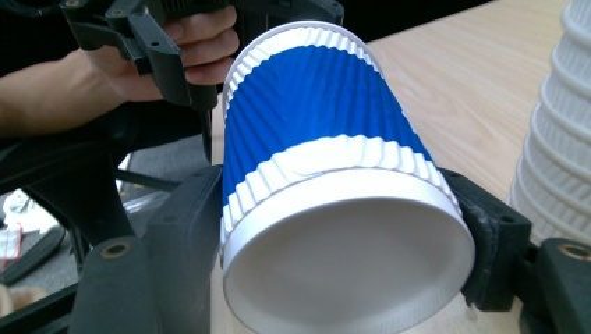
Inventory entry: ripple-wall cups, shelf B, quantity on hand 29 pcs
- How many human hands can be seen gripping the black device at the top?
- One
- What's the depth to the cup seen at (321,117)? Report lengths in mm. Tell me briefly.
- Close to 66mm.
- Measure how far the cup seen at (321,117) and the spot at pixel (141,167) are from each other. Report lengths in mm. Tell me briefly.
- Around 1738mm.
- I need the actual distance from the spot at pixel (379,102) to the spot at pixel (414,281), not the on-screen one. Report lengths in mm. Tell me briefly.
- Looks like 44mm.
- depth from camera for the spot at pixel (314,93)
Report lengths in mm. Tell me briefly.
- Roughly 72mm.
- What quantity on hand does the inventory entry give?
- 29 pcs
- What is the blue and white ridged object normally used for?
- Holding drinks
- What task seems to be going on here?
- Black grippers are being used to handle a paper cup at a table.
